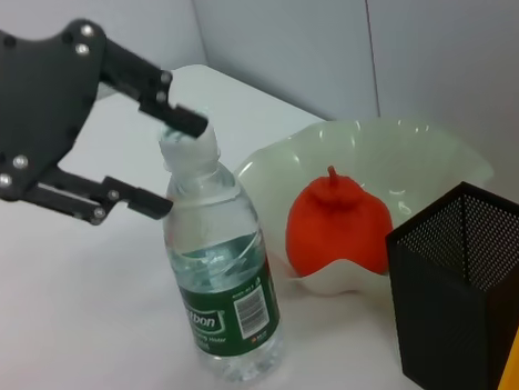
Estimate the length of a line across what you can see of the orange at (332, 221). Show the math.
Real size ≈ 8.1 cm
Endpoints: (287, 221), (392, 221)
Size in pixels = 392 - 287 = 105 px
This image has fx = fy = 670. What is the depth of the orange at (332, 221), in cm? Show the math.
Depth = focal length · real size / size in pixels = 670 · 8.1 / 105 = 51.7 cm
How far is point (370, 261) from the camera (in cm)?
50.1
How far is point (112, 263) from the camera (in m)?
0.587
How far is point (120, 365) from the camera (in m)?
0.483
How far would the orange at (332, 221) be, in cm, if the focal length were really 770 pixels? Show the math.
Depth = focal length · real size / size in pixels = 770 · 8.1 / 105 = 59.4 cm
